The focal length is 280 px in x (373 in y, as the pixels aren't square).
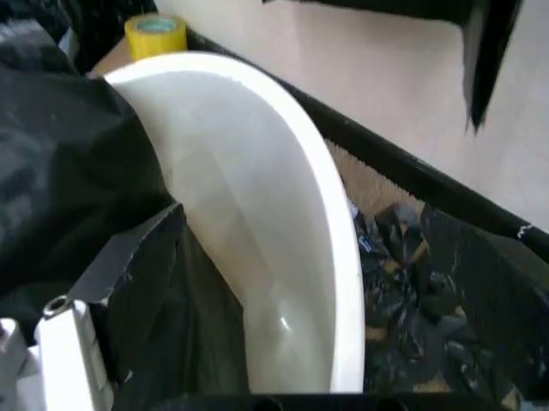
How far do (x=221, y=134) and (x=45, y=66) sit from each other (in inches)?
4.52

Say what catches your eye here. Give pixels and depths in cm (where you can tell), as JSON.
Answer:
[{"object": "bag", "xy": [77, 172], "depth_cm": 15.9}, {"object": "bin", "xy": [257, 197]}]

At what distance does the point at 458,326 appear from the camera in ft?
1.066

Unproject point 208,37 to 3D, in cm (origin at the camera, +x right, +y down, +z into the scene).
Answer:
(-13.2, -26.8, 57.9)

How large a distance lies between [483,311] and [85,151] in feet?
0.656

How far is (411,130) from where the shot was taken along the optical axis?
350 mm

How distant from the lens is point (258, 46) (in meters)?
0.475

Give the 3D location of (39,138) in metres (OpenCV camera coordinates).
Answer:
(-0.129, -0.029, 0.152)

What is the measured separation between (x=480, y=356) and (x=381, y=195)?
189 mm

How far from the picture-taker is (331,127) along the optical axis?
18.02 inches

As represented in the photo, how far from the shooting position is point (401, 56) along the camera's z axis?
302 millimetres

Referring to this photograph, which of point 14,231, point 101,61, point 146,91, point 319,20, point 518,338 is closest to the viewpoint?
point 518,338

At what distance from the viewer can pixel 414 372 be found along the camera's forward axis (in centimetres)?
32.1

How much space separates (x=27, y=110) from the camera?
156mm

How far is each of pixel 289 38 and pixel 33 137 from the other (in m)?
0.342

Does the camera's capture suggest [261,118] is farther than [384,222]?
No

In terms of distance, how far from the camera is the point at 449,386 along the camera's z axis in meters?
0.307

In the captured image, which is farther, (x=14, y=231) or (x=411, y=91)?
(x=411, y=91)
